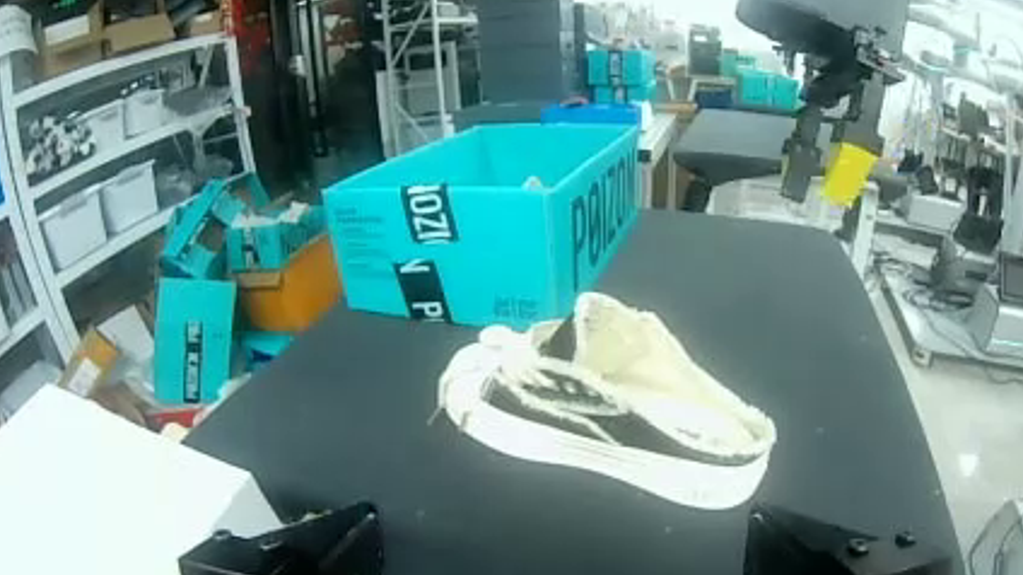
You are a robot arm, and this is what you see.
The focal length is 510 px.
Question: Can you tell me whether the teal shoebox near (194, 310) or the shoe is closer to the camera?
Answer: the shoe

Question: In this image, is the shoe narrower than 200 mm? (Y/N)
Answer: Y

